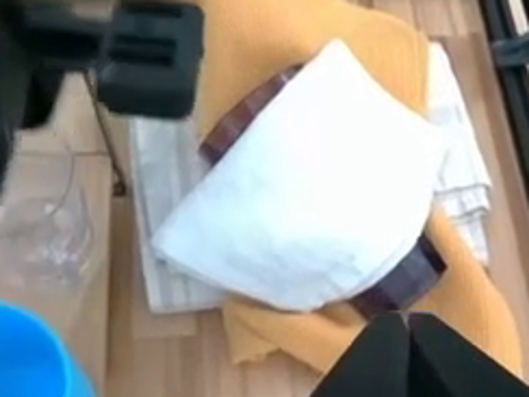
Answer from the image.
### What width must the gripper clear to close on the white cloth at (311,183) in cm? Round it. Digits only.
12

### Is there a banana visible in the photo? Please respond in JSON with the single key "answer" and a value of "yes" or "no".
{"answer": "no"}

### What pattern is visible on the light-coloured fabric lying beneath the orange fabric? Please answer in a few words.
Faint stripes

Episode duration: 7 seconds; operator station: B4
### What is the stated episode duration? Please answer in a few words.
7 seconds

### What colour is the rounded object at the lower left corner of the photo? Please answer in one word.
Blue

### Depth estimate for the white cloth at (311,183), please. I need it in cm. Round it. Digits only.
41

